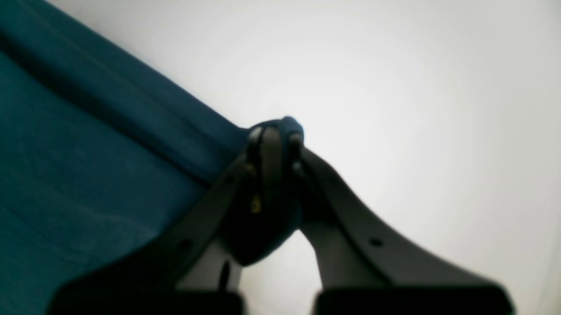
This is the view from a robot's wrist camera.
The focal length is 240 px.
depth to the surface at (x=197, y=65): 23.3 centimeters
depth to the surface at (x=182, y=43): 22.9 centimeters
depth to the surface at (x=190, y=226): 6.4 centimeters
